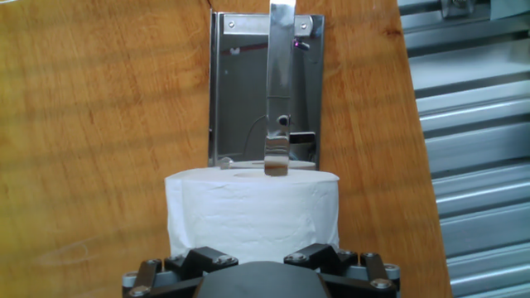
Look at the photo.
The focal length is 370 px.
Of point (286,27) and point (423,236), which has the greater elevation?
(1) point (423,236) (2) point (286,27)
(2)
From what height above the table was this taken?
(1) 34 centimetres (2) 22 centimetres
(1)
